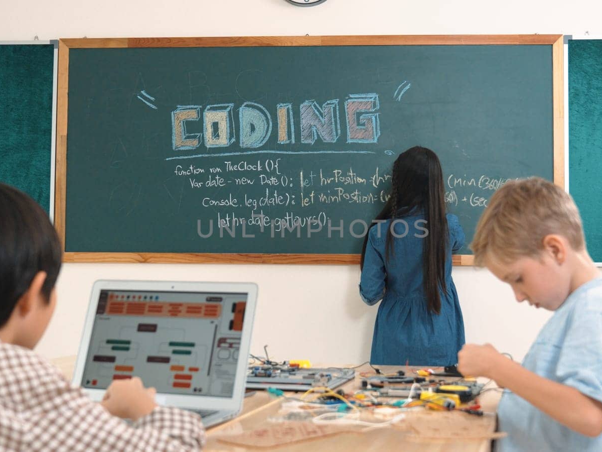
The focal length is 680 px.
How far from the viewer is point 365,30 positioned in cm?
327

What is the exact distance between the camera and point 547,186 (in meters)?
1.36

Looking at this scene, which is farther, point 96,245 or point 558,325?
point 96,245

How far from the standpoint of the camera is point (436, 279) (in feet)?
8.91

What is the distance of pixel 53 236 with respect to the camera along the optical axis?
101 cm

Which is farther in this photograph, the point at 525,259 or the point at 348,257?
the point at 348,257

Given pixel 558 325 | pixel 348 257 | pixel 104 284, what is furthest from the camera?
pixel 348 257

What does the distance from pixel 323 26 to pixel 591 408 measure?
254 centimetres

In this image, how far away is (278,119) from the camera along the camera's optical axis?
3279mm

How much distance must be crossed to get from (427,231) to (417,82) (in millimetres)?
846

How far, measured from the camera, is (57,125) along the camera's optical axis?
3.38m

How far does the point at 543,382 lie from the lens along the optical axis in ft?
3.85

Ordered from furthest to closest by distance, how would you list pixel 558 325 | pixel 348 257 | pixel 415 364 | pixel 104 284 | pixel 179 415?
pixel 348 257, pixel 415 364, pixel 104 284, pixel 558 325, pixel 179 415

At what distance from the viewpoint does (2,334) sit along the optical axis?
1001 mm

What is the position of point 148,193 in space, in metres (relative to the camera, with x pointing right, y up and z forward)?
(-0.75, 0.16, 3.33)

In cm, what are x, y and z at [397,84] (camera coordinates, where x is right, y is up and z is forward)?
(46, 67, 321)

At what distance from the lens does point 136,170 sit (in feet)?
11.0

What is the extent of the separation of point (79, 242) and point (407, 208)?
1646mm

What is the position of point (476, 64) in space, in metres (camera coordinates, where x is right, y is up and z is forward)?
(0.83, 0.76, 3.19)

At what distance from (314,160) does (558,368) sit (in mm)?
2171

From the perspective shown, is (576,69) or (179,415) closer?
(179,415)

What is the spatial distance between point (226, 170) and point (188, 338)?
1.95 metres

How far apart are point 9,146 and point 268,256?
1.43 m
